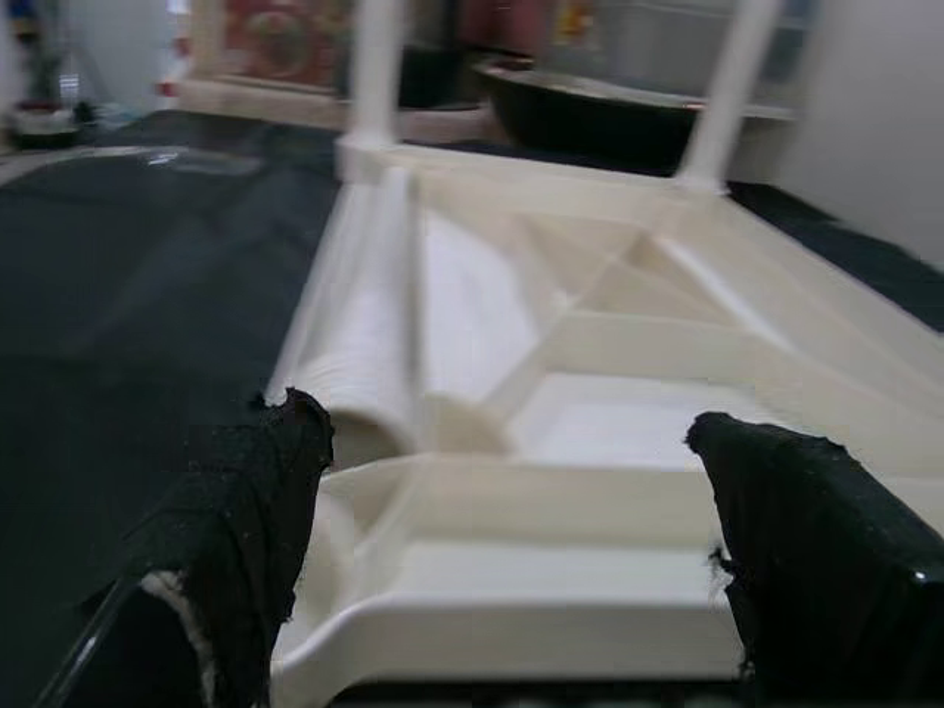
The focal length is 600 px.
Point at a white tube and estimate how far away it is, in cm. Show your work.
Pixel: (713, 140)
Edges: (710, 85), (747, 97)
Size in pixels = sqrt((747 - 710)**2 + (97 - 85)**2) = 39 px
Physical size ~ 3.7 cm
Depth = focal length * physical size / size in pixels = 600 * 3.7 / 39 = 56.9 cm
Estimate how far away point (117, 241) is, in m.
0.367
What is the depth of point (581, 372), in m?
0.300
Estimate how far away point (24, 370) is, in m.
0.246
